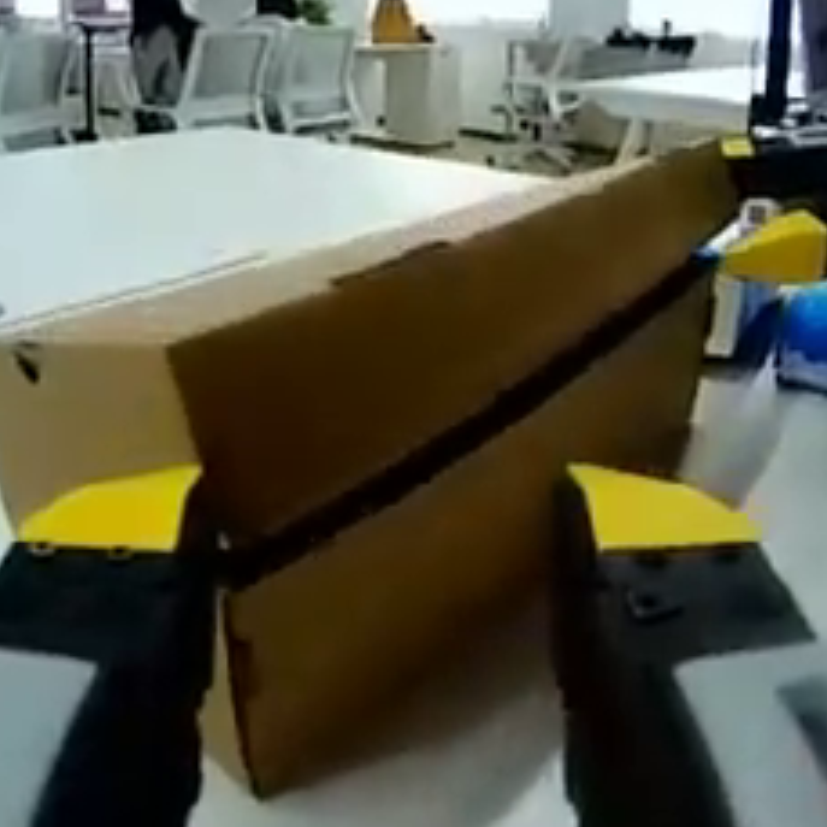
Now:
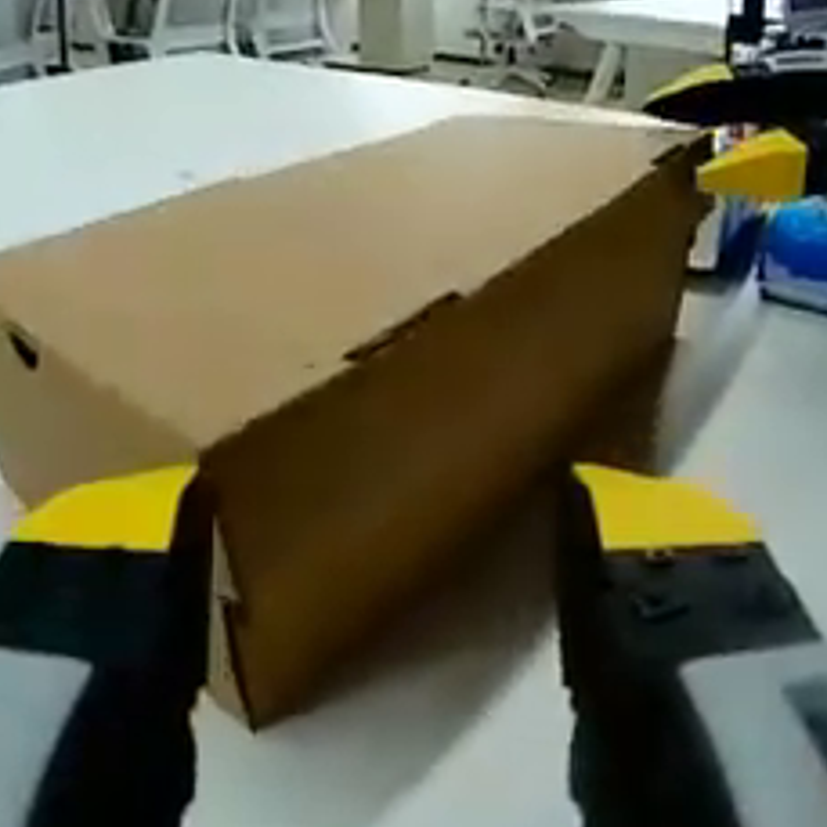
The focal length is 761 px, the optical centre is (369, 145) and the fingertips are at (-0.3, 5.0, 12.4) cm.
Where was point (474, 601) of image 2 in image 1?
[482, 683]
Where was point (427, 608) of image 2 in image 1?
[434, 686]
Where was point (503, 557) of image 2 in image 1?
[510, 639]
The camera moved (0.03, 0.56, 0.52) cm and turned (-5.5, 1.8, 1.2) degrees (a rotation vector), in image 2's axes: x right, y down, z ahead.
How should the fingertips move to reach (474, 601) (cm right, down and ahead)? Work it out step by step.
In image 1: (482, 683)
Lens distortion: too large to triangulate
Depth by eye ≈ 20.7 cm
Right of the camera ≈ 3.3 cm
Down from the camera ≈ 14.4 cm
Offset = (right, down, depth) - fingertips = (3.3, 14.4, 20.7) - (-0.3, 5.0, 12.4) = (3.6, 9.4, 8.3) cm
If I closed now, would that point be between the fingertips? no
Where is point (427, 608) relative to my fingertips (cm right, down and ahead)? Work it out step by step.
In image 1: (434, 686)
Lens distortion: too large to triangulate
Depth by eye ≈ 20.4 cm
Right of the camera ≈ 1.8 cm
Down from the camera ≈ 14.4 cm
Offset = (right, down, depth) - fingertips = (1.8, 14.4, 20.4) - (-0.3, 5.0, 12.4) = (2.1, 9.4, 8.0) cm
If I closed now, would that point be between the fingertips? no
